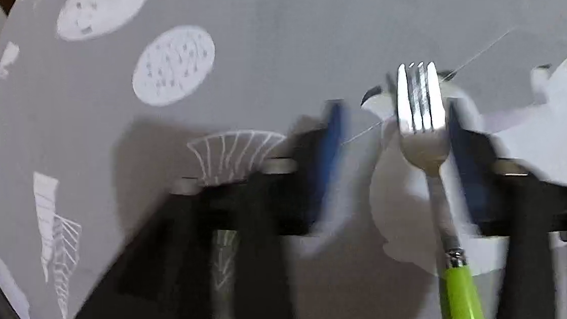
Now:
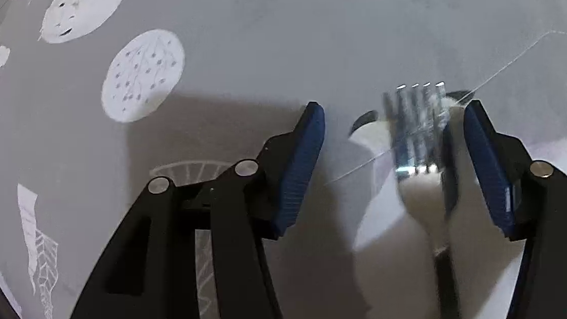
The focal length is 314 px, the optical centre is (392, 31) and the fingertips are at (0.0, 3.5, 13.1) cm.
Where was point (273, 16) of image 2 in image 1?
[290, 17]
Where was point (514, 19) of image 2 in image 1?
[485, 18]
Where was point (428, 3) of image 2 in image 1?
[417, 7]
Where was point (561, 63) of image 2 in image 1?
[524, 51]
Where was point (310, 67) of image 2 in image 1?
[326, 57]
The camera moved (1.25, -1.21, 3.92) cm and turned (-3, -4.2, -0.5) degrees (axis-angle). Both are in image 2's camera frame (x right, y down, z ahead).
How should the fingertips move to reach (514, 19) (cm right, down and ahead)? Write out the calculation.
Same point in image 1: (485, 18)
Lens distortion: small
Without the rotation = (485, 18) rotated by (3, 4.2, 0.5) degrees = (511, 2)
Disparity in y = 2 - 19 = -17 px
Pixels from centre = 2 - 31 = -29 px
Depth = (focal length · move down - pixels from centre · move ahead) / disparity = (314 · (-1.21) - (-29) · 3.92) / (-17) = (-379.94 - (-113.68)) / (-17) = -266.26 / (-17) = 15.7 cm
Right of the camera ≈ 6.4 cm
Down from the camera ≈ -0.7 cm
Offset = (right, down, depth) - fingertips = (6.4, -0.7, 15.7) - (0.0, 3.5, 13.1) = (6.4, -4.2, 2.6) cm
Is that point where the fingertips would close? no
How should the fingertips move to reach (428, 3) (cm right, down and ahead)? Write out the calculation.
Same point in image 1: (417, 7)
Lens distortion: small
Without the rotation = (417, 7) rotated by (3, 4.2, 0.5) degrees = (441, -10)
Disparity in x = 441 - 428 = 13 px
Pixels from centre = 441 - 392 = 49 px
Depth = (focal length · move right - pixels from centre · move ahead) / disparity = (314 · 1.25 - 49 · 3.92) / 13 = (392.5 - 192.08) / 13 = 200.42 / 13 = 15.4 cm
Right of the camera = (x - centre x) · depth / focal length = (428 - 392) · 15.4 / 314 = 1.8 cm
Down from the camera = (y - centre y) · depth / focal length = (3 - 31) · 15.4 / 314 = -1.4 cm
Offset = (right, down, depth) - fingertips = (1.8, -1.4, 15.4) - (0.0, 3.5, 13.1) = (1.8, -4.9, 2.3) cm
Is that point where the fingertips would close? no
